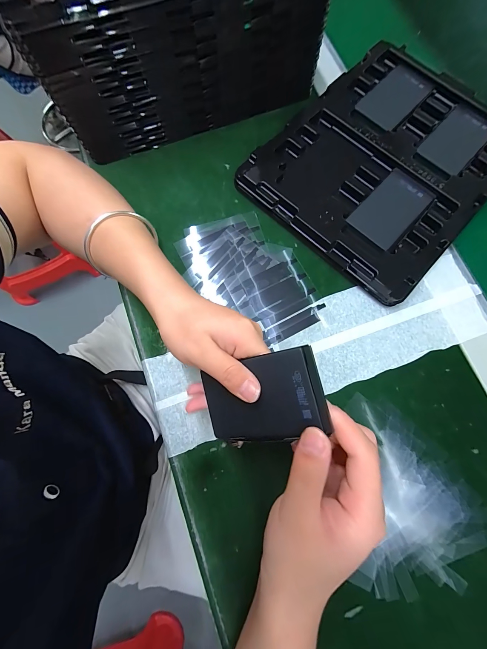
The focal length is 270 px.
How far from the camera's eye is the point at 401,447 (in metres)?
0.244

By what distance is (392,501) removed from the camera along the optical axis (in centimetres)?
23.3

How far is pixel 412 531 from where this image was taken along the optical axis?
0.747 feet

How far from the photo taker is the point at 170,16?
0.216 m

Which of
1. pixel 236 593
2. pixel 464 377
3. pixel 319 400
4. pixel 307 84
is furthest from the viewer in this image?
pixel 307 84

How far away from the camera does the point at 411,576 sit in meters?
0.222

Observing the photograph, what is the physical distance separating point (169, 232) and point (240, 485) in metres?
0.259

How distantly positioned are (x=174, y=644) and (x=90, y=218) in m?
1.120

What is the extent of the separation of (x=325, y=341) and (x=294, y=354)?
0.114 metres

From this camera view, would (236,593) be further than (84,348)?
No

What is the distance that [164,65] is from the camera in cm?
24.7

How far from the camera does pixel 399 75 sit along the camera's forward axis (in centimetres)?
32.3

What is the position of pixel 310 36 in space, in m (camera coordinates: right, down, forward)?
(0.068, -0.290, 0.271)

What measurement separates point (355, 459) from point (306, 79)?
398 mm

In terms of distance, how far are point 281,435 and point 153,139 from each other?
0.343 metres

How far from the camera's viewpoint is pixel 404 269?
0.854 feet

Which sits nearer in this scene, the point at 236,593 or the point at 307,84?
the point at 236,593

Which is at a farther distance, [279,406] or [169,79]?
[169,79]

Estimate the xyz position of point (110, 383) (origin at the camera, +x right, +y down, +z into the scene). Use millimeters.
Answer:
(-207, 92, 417)

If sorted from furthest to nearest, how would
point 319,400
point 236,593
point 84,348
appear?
1. point 84,348
2. point 236,593
3. point 319,400

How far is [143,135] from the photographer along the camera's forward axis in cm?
30.3

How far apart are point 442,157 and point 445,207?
6.3cm

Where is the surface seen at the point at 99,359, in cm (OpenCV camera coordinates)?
(-24.4, 6.0, 45.7)
